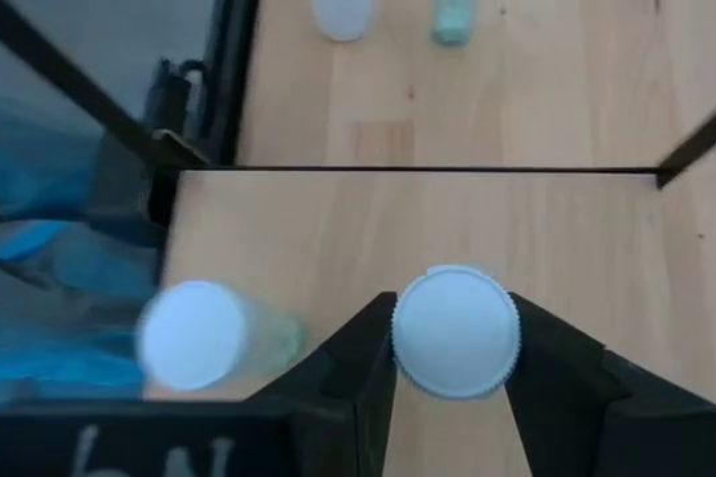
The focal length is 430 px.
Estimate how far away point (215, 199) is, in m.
0.180
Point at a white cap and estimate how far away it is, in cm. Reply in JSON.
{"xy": [419, 371], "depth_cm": 8.5}
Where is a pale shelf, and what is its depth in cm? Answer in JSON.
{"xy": [580, 239], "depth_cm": 16.8}
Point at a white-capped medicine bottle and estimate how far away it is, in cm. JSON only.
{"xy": [455, 330], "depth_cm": 8.8}
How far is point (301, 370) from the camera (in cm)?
6.6
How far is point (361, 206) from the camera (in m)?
0.176
